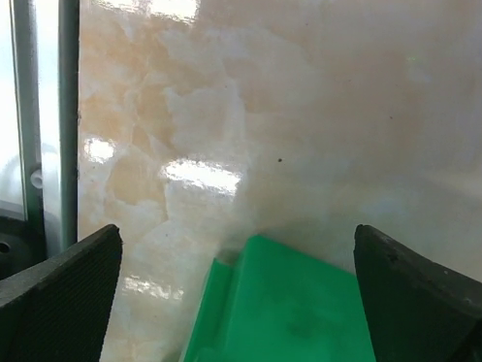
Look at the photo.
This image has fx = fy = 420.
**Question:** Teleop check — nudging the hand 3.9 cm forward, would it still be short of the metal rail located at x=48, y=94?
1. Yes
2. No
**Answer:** 1. Yes

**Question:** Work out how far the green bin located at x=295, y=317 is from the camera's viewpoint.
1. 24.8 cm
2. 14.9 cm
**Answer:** 2. 14.9 cm

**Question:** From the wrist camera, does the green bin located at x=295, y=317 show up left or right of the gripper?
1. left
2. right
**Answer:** 2. right

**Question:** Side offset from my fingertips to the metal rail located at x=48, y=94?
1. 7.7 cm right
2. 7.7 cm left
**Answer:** 2. 7.7 cm left

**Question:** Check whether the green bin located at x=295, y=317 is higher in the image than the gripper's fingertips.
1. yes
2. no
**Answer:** 2. no

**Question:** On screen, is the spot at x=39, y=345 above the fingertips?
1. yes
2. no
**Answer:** 2. no

